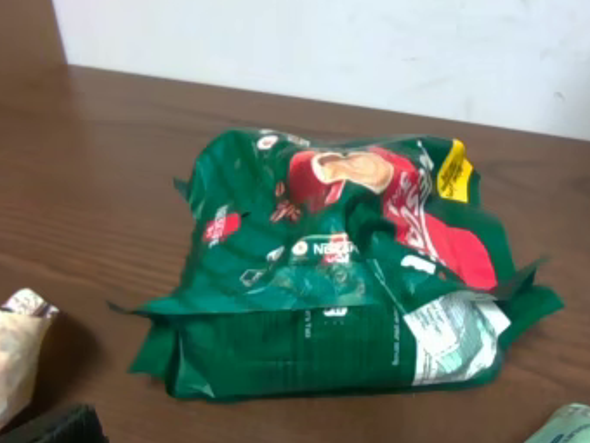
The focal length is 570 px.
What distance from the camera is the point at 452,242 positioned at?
0.360 m

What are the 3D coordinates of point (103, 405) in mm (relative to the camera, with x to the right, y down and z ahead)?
(-99, 97, 311)

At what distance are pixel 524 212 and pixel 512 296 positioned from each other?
0.602 ft

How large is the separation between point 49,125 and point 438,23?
1.341 feet

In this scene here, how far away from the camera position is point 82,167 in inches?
21.10

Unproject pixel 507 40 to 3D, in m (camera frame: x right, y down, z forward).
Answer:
(0.215, -0.183, 0.550)

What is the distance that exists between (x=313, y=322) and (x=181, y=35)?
0.515 meters

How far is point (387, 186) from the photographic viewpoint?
1.073ft

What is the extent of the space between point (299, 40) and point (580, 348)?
0.452 meters

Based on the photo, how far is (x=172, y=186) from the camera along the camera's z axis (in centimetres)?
50.5

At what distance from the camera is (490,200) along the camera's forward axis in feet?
1.554

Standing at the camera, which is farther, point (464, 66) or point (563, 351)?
point (464, 66)

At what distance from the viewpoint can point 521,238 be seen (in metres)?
0.425

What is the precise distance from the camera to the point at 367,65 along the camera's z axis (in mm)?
621

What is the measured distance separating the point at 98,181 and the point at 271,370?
0.294m

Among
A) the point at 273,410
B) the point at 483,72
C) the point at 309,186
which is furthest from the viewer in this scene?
the point at 483,72

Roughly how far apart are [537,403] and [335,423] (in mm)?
112

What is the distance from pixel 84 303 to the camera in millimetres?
381

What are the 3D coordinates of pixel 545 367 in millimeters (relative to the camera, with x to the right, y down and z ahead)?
(149, 87, 314)

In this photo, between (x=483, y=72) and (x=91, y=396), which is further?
(x=483, y=72)

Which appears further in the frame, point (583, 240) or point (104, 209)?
point (104, 209)

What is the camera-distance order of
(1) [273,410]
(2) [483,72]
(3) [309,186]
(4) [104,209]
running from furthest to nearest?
1. (2) [483,72]
2. (4) [104,209]
3. (3) [309,186]
4. (1) [273,410]

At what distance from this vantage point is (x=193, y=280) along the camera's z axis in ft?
0.962
